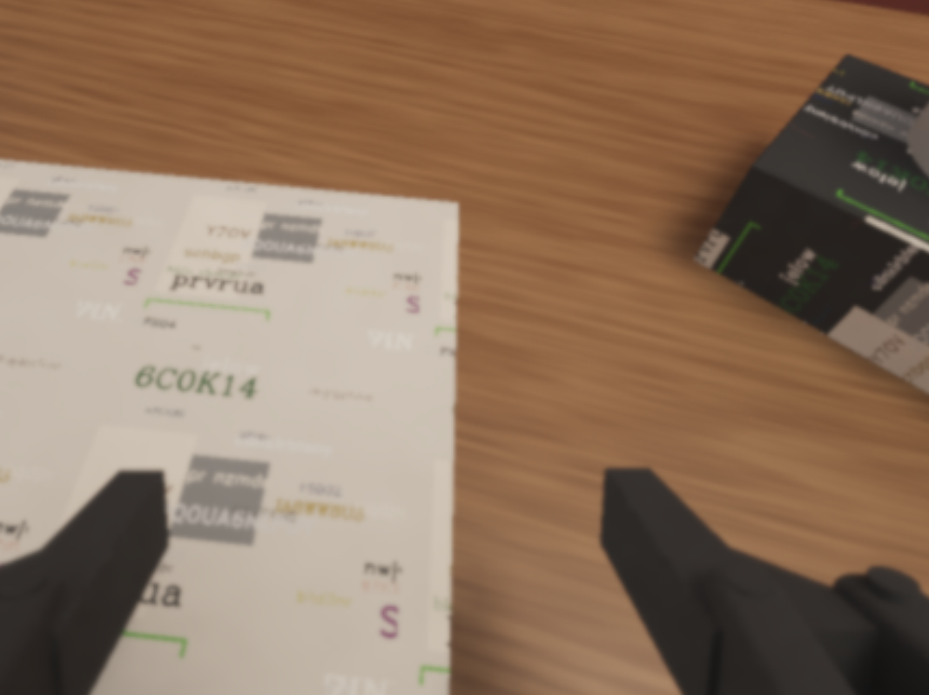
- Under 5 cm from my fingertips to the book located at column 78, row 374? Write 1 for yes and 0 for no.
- 0
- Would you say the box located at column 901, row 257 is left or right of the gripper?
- Right
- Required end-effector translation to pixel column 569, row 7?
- Right by 8.7 cm, then up by 11.5 cm, then forward by 23.1 cm
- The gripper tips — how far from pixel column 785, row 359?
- Around 13.8 cm
